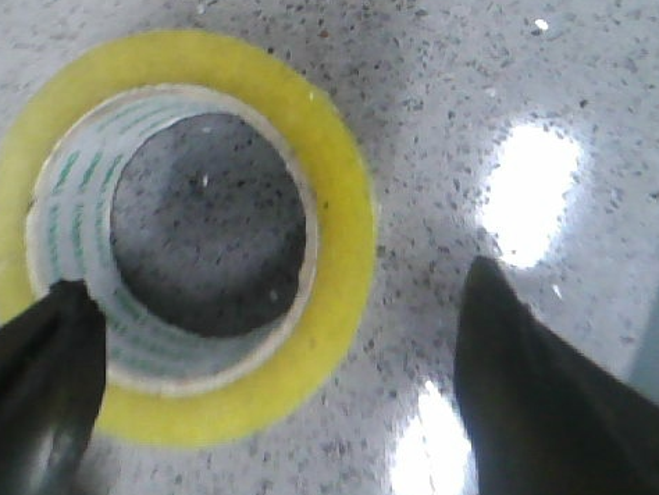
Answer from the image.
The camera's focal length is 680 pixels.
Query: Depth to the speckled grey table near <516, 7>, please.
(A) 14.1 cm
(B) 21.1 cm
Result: B
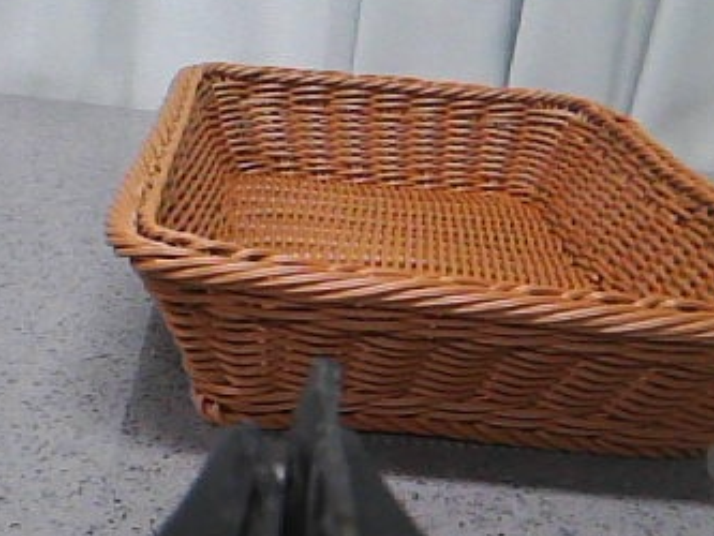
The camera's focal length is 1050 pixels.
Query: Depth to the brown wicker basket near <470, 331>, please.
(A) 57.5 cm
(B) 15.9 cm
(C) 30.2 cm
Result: C
